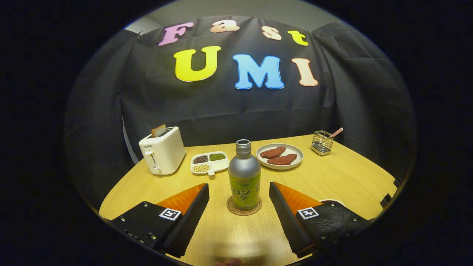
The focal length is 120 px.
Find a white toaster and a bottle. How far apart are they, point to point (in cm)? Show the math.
White toaster: pixel (163, 150), depth ≈ 35.8 cm
Bottle: pixel (244, 166), depth ≈ 19.1 cm
Offset in the image plane ≈ 27.0 cm
Depth offset = 35.8 − 19.1 = 16.7 cm
Straight-line distance = √(offset in the image plane² + depth offset²) = √(27.0² + 16.7²) = 31.7 cm
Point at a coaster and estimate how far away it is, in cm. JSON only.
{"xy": [235, 211], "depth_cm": 24.2}
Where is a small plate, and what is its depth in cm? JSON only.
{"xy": [291, 150], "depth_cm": 51.0}
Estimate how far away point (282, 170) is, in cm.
40.1
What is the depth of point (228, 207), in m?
0.254
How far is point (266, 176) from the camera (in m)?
0.376
